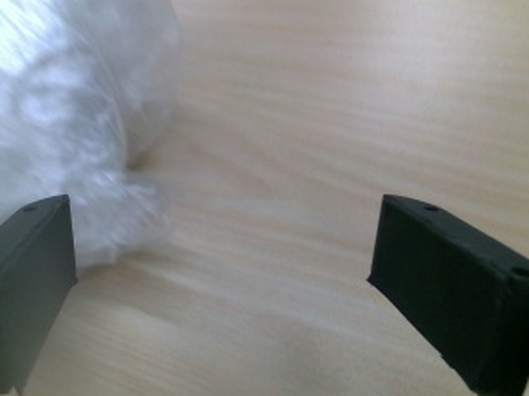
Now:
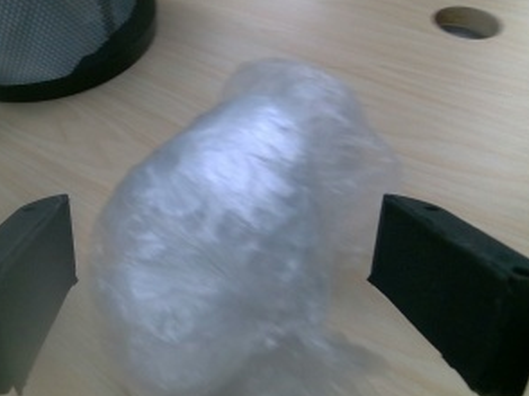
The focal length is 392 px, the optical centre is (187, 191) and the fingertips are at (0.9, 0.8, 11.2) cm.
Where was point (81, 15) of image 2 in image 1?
out of view
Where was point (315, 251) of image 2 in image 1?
[84, 88]
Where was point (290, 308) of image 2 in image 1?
[66, 153]
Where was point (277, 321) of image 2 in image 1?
[55, 166]
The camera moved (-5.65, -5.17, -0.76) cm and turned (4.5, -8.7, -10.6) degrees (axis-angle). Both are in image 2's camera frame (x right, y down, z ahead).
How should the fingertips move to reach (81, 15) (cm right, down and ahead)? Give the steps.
Match in image 1: out of view, so can't triangulate
Depth ≈ 26.2 cm
Right of the camera = (x - centre x) · depth / focal length = (81 - 187) · 26.2 / 392 = -7.1 cm
Down from the camera = (y - centre y) · depth / focal length = (15 - 191) · 26.2 / 392 = -11.8 cm
From the fingertips = (right, down, depth) - fingertips = (-7.1, -11.8, 26.2) - (0.9, 0.8, 11.2) = (-8.0, -12.6, 15.0) cm
If I closed now, would that point be between the fingertips? no
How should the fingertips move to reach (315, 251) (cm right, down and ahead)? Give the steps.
Match in image 1: (84, 88)
Lens distortion: small
With the camera's turn undone = (84, 88) rotated by (-4.5, 8.7, 10.6) degrees = (163, 111)
Shift in x = 163 - 315 = -152 px
Pixels from centre = 163 - 187 = -24 px
Depth = (focal length · move right - pixels from centre · move ahead) / shift = (392 · (-5.65) - (-24) · (-0.76)) / (-152) = (-2214.8 - 18.24) / (-152) = -2233.04 / (-152) = 14.7 cm
Right of the camera = (x - centre x) · depth / focal length = (315 - 187) · 14.7 / 392 = 4.8 cm
Down from the camera = (y - centre y) · depth / focal length = (251 - 191) · 14.7 / 392 = 2.2 cm
From the fingertips = (right, down, depth) - fingertips = (4.8, 2.2, 14.7) - (0.9, 0.8, 11.2) = (3.9, 1.4, 3.5) cm
If I closed now, would that point be between the fingertips? no
